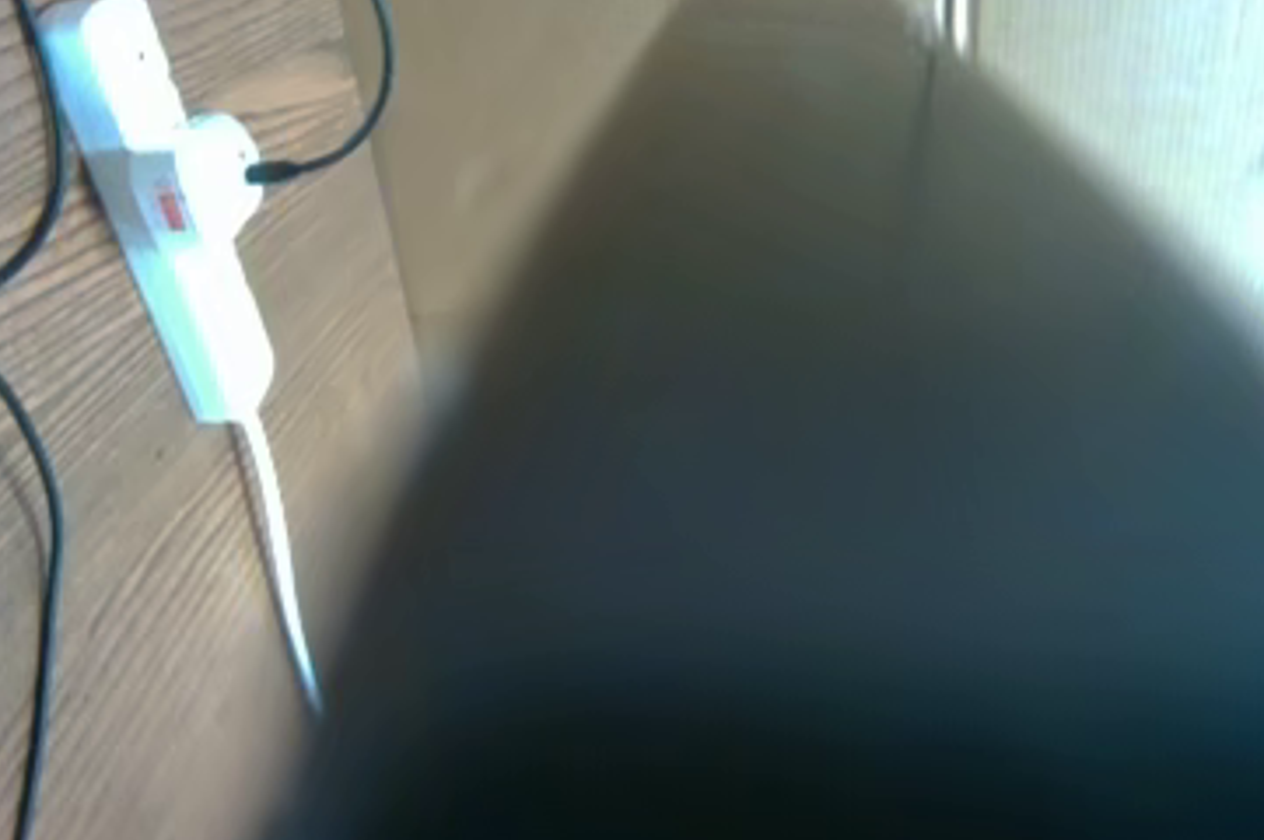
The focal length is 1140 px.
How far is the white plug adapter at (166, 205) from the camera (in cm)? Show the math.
Physical size ≈ 6.4 cm
Edge pixels: (115, 228), (244, 172)
Apparent size = sqrt((244 - 115)^2 + (228 - 172)^2) = 141 px
Distance from the camera = focal length * physical size / apparent size = 1140 * 6.4 / 141 = 51.7 cm
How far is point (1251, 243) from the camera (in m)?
0.864
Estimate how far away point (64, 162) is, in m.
0.483
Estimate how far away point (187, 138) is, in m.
0.504
